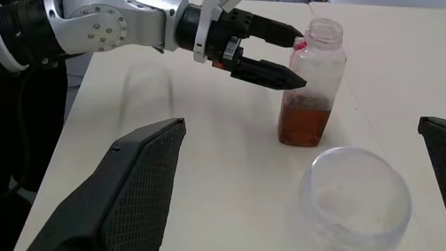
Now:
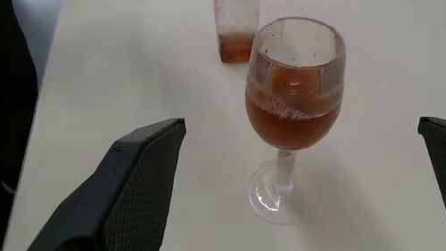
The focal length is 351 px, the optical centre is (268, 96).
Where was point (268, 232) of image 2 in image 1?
out of view
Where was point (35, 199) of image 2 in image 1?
hidden
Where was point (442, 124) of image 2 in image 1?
on the gripper
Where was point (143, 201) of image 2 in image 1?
on the gripper
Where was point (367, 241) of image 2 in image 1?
out of view
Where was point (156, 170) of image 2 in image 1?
on the gripper
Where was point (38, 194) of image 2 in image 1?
hidden
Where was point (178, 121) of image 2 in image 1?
on the gripper
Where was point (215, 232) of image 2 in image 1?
out of view
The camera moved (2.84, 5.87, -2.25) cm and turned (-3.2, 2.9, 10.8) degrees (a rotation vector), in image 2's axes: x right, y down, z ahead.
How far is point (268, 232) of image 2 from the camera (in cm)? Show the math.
Same point in image 1: out of view, so can't triangulate
Estimated depth ~ 30.4 cm
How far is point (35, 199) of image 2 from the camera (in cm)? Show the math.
Same point in image 1: hidden, so can't triangulate
Estimated depth ~ 32.5 cm
